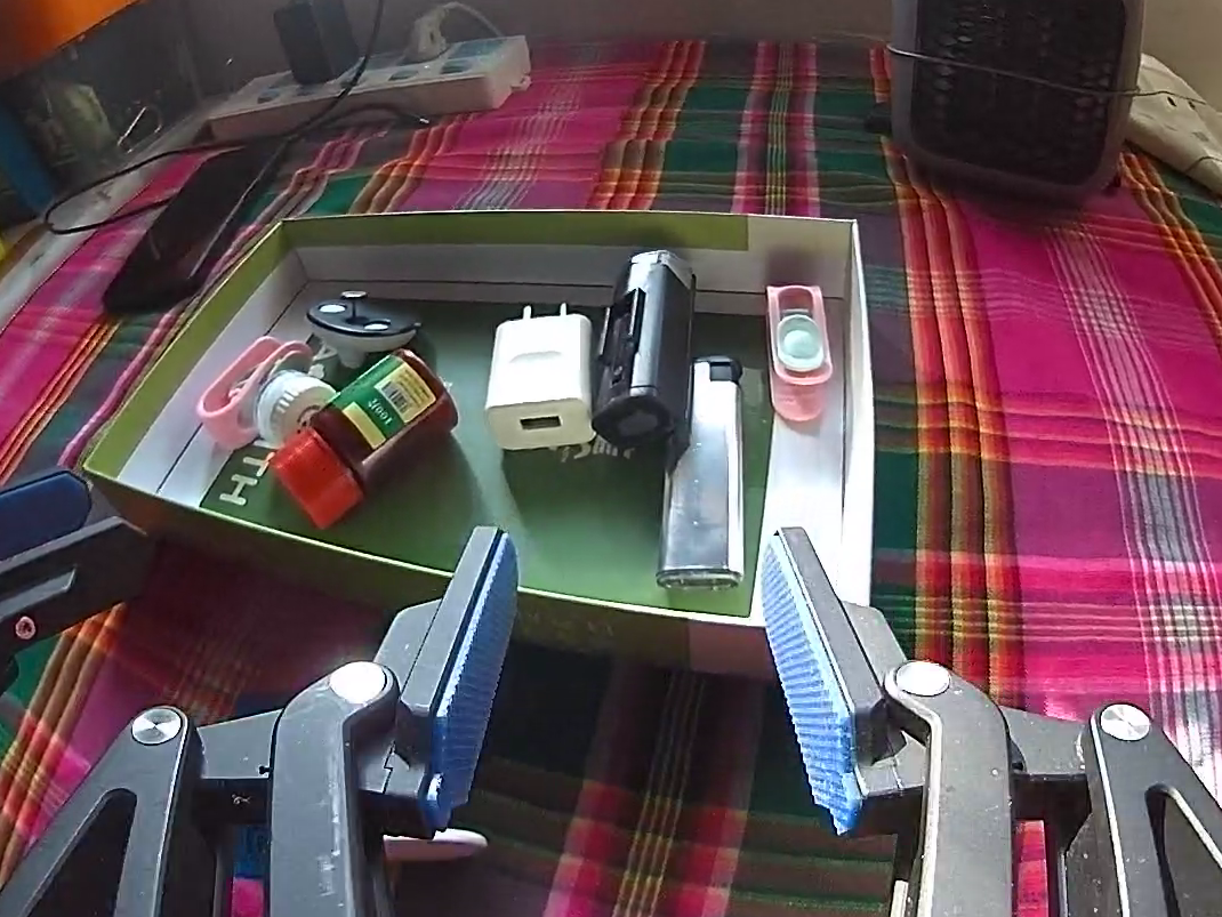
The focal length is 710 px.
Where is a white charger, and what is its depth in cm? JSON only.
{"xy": [538, 393], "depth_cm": 20.8}
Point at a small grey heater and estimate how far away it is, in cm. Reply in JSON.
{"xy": [1014, 11], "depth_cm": 23.9}
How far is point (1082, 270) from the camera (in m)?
0.258
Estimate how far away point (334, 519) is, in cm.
19.5
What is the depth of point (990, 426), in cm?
20.7
